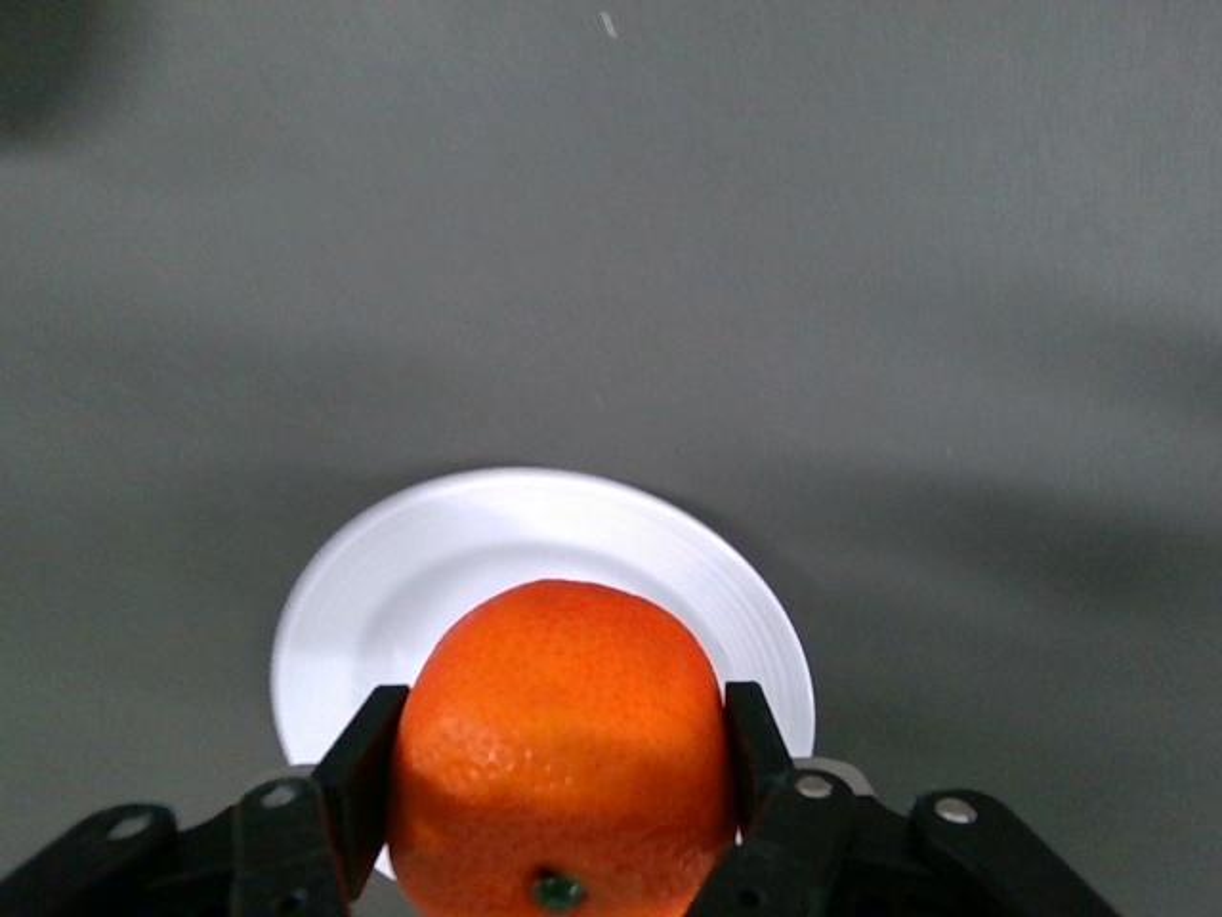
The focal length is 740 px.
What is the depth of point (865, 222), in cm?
26.6
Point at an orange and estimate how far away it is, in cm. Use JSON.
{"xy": [562, 759], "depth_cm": 11.8}
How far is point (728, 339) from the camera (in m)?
0.282
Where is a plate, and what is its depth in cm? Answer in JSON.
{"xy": [455, 539], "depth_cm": 29.6}
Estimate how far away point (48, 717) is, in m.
0.358
